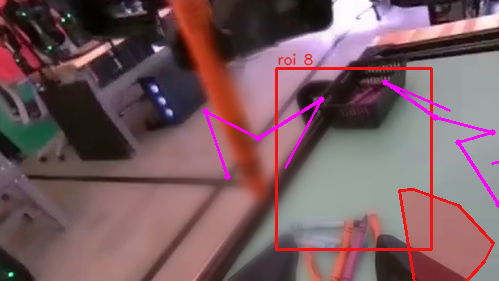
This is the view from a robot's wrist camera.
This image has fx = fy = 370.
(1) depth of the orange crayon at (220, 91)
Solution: 10.5cm.
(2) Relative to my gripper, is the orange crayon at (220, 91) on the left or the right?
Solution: Left.
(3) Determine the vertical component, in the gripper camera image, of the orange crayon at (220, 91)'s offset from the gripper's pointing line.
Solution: Up by 4.6cm.
